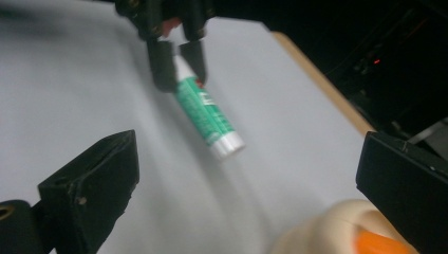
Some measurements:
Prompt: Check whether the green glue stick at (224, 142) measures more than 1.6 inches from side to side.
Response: No

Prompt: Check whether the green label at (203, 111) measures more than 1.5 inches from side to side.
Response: No

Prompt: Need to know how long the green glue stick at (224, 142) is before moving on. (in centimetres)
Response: It measures roughly 7.9 centimetres.

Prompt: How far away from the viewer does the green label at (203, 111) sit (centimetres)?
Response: Roughly 17.5 centimetres from the viewpoint.

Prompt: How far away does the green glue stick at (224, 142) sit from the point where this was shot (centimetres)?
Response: I'd estimate 16.7 centimetres.

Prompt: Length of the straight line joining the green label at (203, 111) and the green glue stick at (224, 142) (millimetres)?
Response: About 29 millimetres, straight-line.

